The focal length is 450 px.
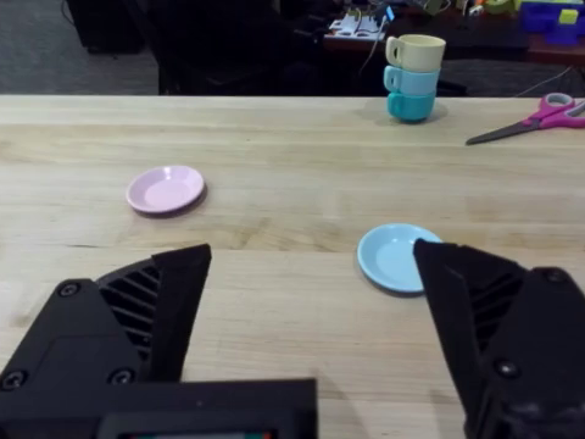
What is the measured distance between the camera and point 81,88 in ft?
9.776

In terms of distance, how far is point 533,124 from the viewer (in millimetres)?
550

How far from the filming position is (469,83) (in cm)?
239.8

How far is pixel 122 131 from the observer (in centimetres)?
59.1

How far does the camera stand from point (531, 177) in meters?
0.473

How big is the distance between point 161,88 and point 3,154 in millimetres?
876

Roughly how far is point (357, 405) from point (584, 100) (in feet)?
1.756

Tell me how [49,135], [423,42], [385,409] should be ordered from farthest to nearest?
[49,135]
[423,42]
[385,409]

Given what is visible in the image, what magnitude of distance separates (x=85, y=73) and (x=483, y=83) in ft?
8.585

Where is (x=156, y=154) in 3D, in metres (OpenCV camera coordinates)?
(-0.163, -0.079, 0.541)

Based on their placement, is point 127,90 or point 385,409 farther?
point 127,90

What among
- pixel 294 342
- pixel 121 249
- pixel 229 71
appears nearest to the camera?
pixel 294 342

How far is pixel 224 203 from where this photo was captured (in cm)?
46.4

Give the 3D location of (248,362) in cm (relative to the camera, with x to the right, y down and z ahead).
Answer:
(-3.1, 10.2, 32.0)

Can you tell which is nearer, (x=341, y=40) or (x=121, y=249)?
(x=121, y=249)

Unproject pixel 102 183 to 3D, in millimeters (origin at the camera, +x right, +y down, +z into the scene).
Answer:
(-209, -40, 499)

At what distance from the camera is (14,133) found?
59.8 cm

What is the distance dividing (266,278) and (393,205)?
15.5 centimetres

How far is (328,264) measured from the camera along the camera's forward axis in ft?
1.277

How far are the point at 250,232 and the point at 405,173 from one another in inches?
7.32

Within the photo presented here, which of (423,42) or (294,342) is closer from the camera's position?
(294,342)

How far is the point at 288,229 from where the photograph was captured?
427 millimetres

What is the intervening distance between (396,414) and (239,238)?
8.21 inches
